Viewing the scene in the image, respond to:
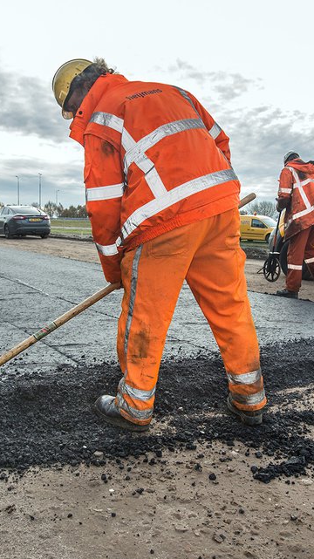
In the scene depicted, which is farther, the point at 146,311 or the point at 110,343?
the point at 110,343

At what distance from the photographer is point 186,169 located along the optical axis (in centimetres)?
244

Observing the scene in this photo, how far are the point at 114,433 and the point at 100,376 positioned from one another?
85cm

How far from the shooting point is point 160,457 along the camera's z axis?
2295mm

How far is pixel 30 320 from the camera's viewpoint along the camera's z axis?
5.09m

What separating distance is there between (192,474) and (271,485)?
1.04 ft

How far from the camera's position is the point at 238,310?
263 centimetres

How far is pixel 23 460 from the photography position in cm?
223

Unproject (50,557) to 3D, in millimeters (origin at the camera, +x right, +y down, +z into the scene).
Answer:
(-324, 845, 1616)

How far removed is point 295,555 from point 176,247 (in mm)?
1334

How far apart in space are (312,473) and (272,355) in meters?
1.77

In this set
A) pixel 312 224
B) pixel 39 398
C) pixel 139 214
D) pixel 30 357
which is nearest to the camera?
pixel 139 214

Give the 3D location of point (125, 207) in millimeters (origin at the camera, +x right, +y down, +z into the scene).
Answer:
(-146, -330, 2474)

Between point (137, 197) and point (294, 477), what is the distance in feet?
4.50

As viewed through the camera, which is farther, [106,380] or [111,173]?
[106,380]

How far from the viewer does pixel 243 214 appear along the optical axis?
79.8ft

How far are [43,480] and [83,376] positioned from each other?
4.07 feet

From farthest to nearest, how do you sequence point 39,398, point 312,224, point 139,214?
point 312,224, point 39,398, point 139,214

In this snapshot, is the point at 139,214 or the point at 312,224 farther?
the point at 312,224

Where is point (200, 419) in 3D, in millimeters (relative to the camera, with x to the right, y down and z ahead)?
(220, 716, 2699)

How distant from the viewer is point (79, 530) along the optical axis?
69.5 inches

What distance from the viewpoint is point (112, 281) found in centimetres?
287

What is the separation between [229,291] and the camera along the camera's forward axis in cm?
261
